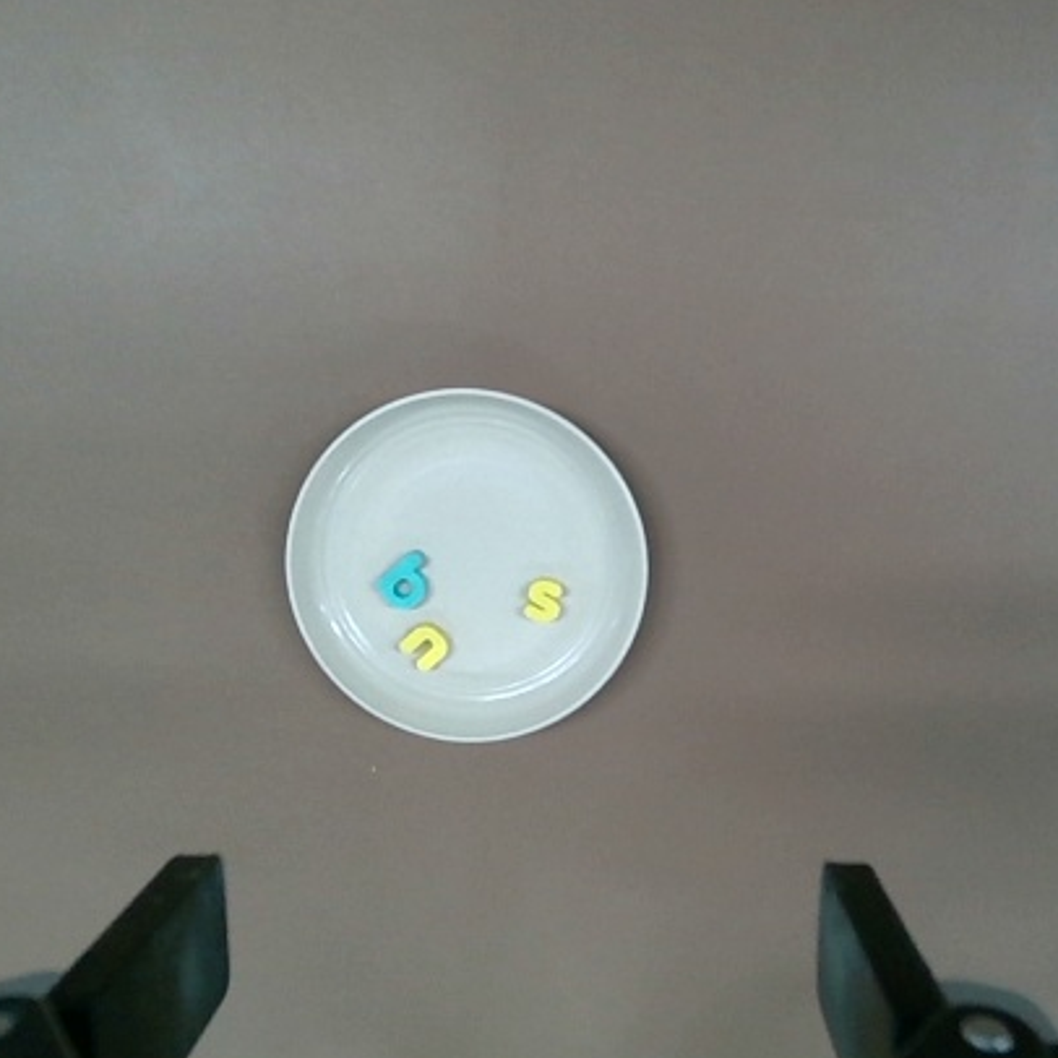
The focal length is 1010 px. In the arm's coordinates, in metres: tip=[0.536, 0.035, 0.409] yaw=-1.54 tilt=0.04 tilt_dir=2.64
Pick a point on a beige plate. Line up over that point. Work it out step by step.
Beige plate: pixel (512, 465)
Spot straight below the gripper: (586, 515)
Error right in the image ≈ -0.041 m
Error up in the image ≈ 0.028 m
Image right, in the arm's axes = (cos(yaw), sin(yaw)) = (cos(-1.54), sin(-1.54)) = (0.031, -1.000)
Image up, in the arm's axes = (-sin(yaw), cos(yaw)) = (1.000, 0.031)
Move = error right × image right + error up × image up = -0.041 × (0.031, -1.000) + 0.028 × (1.000, 0.031) = (0.027, 0.042) m
Target = tip + move = (0.536, 0.035) + (0.027, 0.042) = (0.563, 0.077) m
Distance to move = √(0.027² + 0.042²) = 0.050 m
Lined up before moving (within 0.02 m)? 0.050 ≥ 0.02, so no
